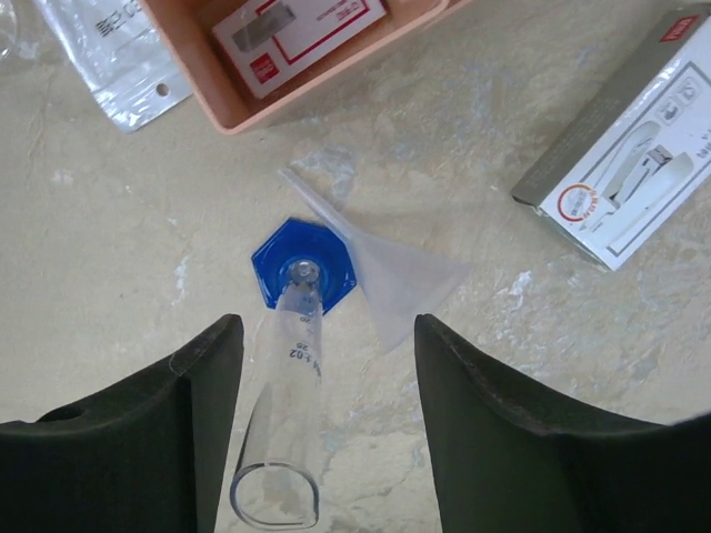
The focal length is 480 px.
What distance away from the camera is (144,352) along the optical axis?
0.27 m

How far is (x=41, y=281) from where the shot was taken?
25.7 centimetres

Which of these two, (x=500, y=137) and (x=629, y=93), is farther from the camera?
(x=500, y=137)

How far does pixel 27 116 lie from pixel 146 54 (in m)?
0.07

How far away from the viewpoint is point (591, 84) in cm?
24.5

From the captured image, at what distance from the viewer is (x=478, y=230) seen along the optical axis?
26.4 cm

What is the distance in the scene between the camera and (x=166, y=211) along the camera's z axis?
0.25 meters

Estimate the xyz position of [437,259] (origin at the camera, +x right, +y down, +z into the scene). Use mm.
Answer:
(44, -4, 267)

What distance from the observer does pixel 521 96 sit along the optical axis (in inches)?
9.65

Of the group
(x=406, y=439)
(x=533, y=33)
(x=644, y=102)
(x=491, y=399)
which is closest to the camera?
(x=491, y=399)

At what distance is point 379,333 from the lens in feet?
0.91

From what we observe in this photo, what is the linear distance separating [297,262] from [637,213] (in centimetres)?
16.6

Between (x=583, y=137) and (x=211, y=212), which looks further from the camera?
(x=211, y=212)

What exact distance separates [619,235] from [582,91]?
7.5cm

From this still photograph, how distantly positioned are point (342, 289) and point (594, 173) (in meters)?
0.14

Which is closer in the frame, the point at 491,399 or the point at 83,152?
the point at 491,399

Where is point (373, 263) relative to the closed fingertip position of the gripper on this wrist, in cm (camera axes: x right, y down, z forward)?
(1.8, -1.9, 11.6)

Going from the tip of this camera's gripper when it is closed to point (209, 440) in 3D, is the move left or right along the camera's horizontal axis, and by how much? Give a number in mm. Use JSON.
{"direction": "left", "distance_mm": 24}

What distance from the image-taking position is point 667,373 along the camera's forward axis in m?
0.30

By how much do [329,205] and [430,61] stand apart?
86 mm

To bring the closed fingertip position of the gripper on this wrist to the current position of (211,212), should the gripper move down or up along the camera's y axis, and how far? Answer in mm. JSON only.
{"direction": "up", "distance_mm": 46}

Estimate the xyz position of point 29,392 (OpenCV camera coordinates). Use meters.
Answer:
(-0.195, 0.075, 0.276)

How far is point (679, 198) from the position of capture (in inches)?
9.03

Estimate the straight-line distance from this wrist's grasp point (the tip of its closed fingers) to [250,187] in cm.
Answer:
12.5

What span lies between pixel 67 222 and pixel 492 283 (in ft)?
0.77

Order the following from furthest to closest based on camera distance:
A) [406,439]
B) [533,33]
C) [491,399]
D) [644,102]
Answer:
[406,439] > [533,33] > [644,102] > [491,399]

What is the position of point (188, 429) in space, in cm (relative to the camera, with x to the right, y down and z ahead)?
(-3.2, 3.1, 9.0)
